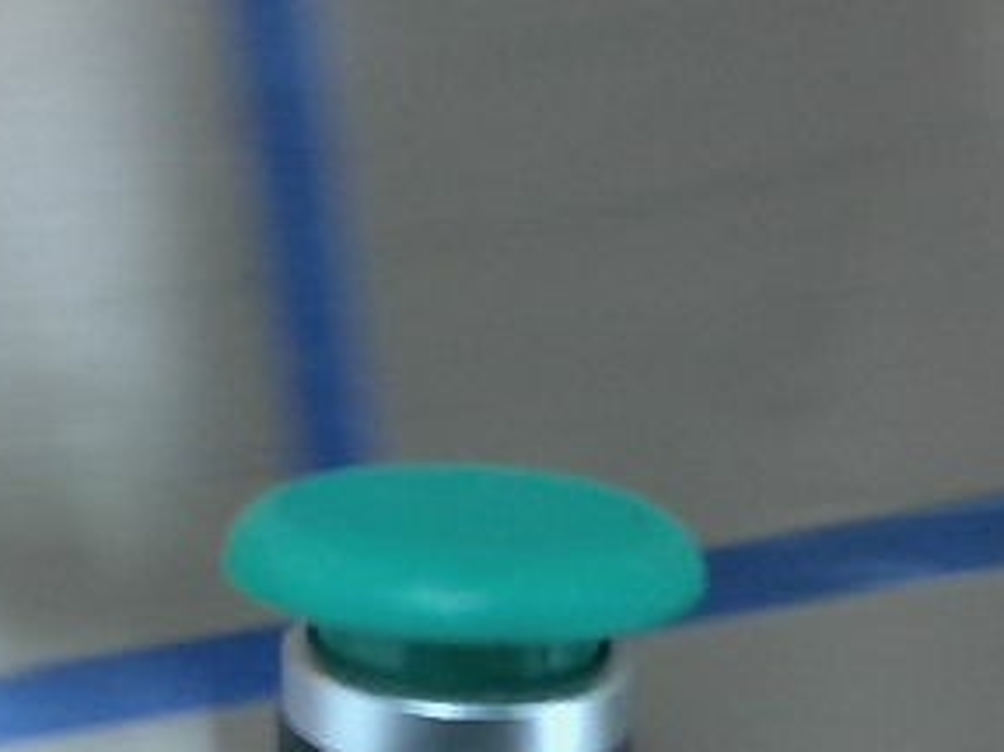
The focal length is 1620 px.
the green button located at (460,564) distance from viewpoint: 0.122m.
